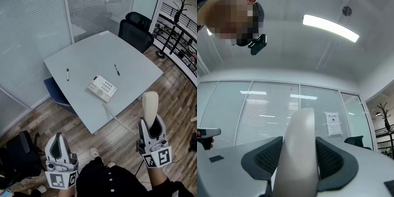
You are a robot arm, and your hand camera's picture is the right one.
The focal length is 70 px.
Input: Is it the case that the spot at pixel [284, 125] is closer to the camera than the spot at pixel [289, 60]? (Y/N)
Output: Y
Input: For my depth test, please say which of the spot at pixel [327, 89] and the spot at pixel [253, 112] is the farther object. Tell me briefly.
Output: The more distant is the spot at pixel [327, 89].
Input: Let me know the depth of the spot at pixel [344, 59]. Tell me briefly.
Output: 1.97 meters or so.
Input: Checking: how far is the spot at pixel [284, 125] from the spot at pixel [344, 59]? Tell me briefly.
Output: approx 2.65 meters
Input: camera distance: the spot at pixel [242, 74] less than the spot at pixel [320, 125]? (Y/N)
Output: N
